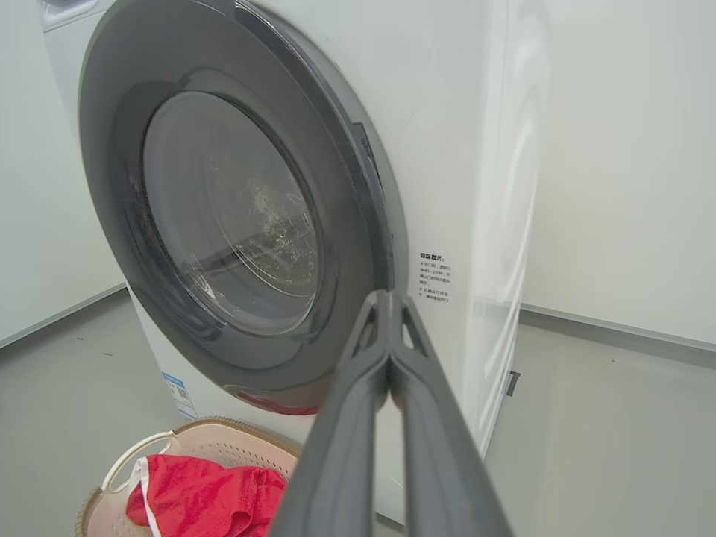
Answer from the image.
**What is the true 3D distance from point column 282, row 387 to point column 574, row 318? Use a full sentence.**
As the crow flies, point column 282, row 387 to point column 574, row 318 is 76.5 cm.

**Estimate how far from the lens point column 282, row 387 is. Use a full sentence.**
Point column 282, row 387 has a depth from the camera of 43.3 cm.

**Range to point column 437, row 326? Use a full sentence.**
The distance between the lens and point column 437, row 326 is 32.8 cm.

**Tell me the distance between point column 83, row 346 and point column 121, row 240. Use a full sentence.**
The distance of point column 83, row 346 from point column 121, row 240 is about 71.0 cm.

**How far off is point column 574, row 318 from whoever took this picture? Use a full sentence.**
The distance from the camera to point column 574, row 318 is 88.0 cm.

**distance from camera to point column 415, row 166? Use a full sentence.**
From the viewpoint of this photo, point column 415, row 166 is 27.4 cm away.

**Work out how far point column 418, row 183 is from the camera's viewpoint. Use a full sentence.**
The camera sees point column 418, row 183 at a depth of 27.8 cm.

